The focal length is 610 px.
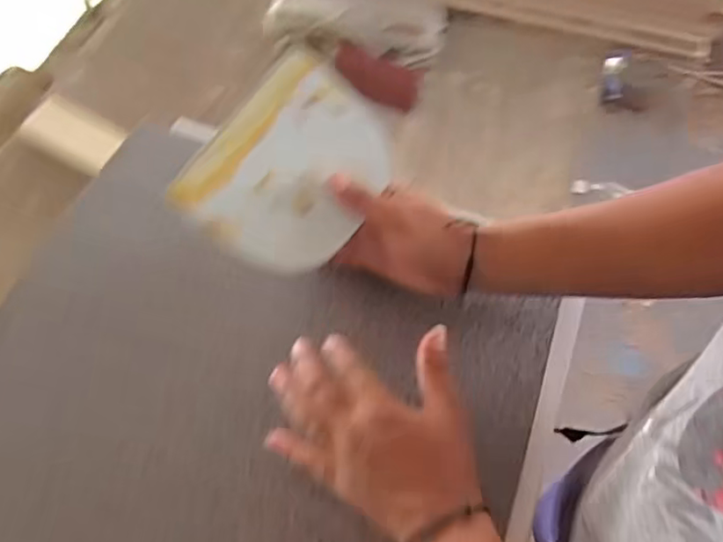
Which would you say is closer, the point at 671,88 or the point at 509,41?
the point at 509,41

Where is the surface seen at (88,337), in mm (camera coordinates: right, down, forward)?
(-255, 62, 569)

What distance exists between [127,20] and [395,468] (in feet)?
2.192

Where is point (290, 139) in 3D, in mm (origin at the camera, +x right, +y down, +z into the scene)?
(-52, -97, 447)

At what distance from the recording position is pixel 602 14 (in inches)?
27.15

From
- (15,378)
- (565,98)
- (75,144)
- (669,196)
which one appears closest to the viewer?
(669,196)

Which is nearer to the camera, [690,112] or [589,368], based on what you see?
[589,368]

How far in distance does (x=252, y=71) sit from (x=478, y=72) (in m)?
0.278

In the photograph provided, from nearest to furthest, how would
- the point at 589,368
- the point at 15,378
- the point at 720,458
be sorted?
1. the point at 720,458
2. the point at 15,378
3. the point at 589,368

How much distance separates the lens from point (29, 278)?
553mm

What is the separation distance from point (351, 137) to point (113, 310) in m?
0.281

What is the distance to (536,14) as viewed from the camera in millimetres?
713

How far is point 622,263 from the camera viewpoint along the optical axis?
1.415 feet

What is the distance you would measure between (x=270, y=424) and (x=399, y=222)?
17.5 centimetres

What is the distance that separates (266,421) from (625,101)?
1.544 meters

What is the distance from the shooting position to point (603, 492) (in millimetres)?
348

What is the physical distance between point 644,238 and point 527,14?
40.8 cm

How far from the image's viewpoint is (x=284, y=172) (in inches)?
17.23

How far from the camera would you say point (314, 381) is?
405mm

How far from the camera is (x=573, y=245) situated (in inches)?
17.06

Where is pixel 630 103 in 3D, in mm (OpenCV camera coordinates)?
(732, -457, 1659)

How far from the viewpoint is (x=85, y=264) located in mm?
555

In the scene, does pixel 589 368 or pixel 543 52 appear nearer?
pixel 543 52
